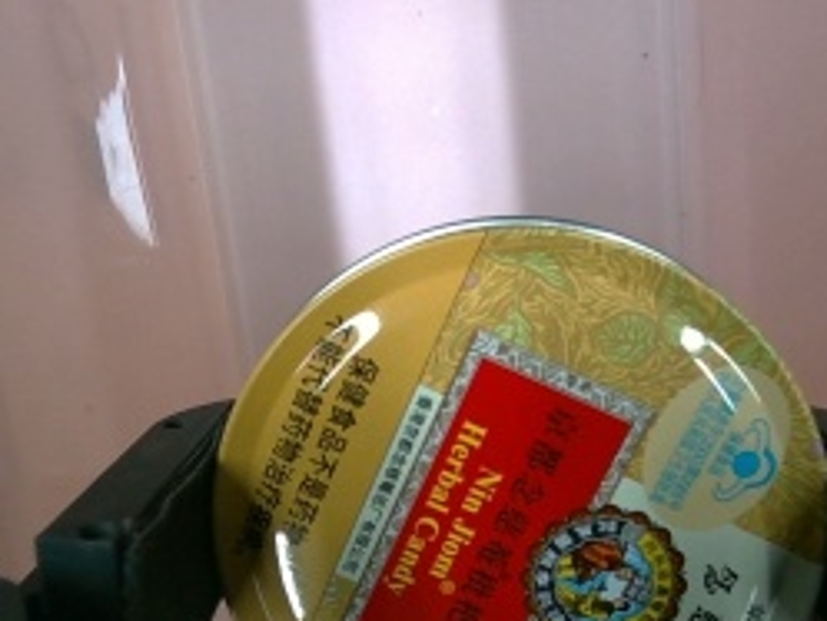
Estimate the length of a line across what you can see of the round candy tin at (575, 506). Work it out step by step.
True size: about 6.2 cm
Edge pixels: (217, 506), (825, 506)
Size in the image = 825 - 217 = 608 px
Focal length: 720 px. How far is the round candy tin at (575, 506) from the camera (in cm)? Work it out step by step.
Depth = focal length * true size / size in the image = 720 * 6.2 / 608 = 7.3 cm
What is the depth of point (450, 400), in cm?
7.0
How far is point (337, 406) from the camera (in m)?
0.071
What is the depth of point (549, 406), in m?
0.070
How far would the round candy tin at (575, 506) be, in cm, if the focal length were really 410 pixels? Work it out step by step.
Depth = focal length * true size / size in the image = 410 * 6.2 / 608 = 4.2 cm
